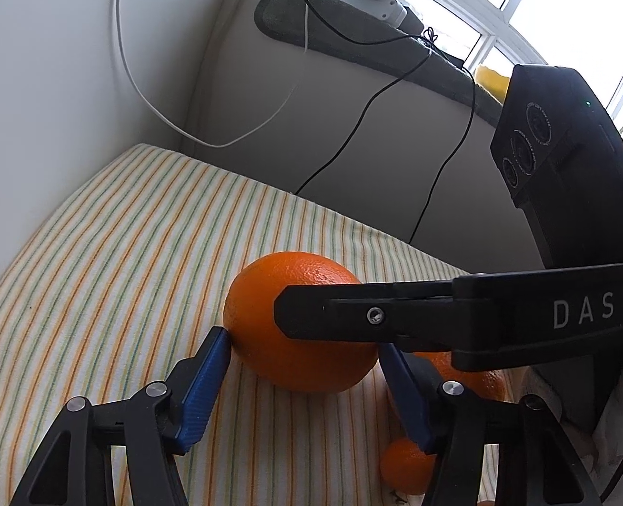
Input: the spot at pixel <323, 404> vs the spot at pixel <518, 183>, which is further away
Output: the spot at pixel <323, 404>
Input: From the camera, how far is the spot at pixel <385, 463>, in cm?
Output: 11.6 centimetres
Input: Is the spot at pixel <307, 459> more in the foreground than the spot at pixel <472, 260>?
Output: yes
